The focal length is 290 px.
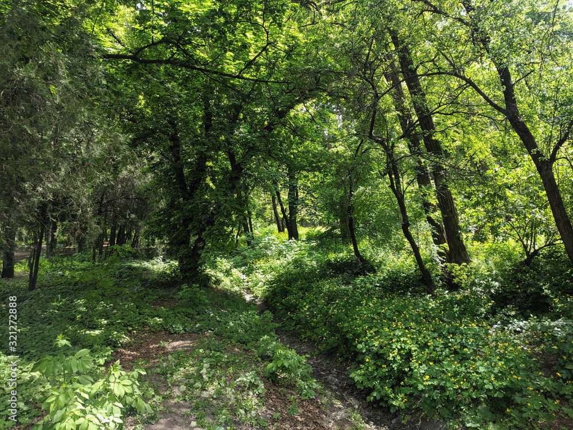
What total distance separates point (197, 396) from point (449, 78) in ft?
26.3

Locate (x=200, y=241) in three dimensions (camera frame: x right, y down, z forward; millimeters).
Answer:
(-2751, 856, 9430)

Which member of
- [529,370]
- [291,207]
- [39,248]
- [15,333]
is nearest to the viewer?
[529,370]

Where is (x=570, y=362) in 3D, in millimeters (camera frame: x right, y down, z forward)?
(3828, 1981, 3959)

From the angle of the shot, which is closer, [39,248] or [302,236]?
[39,248]

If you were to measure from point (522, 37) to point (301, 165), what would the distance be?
6.01 m

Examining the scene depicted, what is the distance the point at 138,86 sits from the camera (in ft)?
20.7

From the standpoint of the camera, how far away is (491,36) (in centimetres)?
514

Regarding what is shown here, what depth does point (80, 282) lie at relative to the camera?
29.0ft

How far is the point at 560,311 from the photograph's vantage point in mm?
4934

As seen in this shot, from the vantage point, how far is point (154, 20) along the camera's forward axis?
6.09 metres

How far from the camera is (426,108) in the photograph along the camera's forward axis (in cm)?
710

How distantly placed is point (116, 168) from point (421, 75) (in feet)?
24.1

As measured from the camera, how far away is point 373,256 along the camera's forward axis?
1052 centimetres

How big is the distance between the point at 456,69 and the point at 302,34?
166 inches

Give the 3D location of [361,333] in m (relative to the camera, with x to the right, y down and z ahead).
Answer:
(1.34, 2.12, 5.27)

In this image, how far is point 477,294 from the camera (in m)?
6.13

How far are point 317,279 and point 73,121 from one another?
7.35 meters

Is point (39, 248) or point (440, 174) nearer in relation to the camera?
point (440, 174)

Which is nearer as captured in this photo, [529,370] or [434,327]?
[529,370]

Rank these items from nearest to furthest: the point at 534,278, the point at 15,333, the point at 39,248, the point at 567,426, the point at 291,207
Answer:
1. the point at 567,426
2. the point at 15,333
3. the point at 534,278
4. the point at 39,248
5. the point at 291,207

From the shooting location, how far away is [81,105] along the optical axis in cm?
392

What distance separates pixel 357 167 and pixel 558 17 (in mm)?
4578
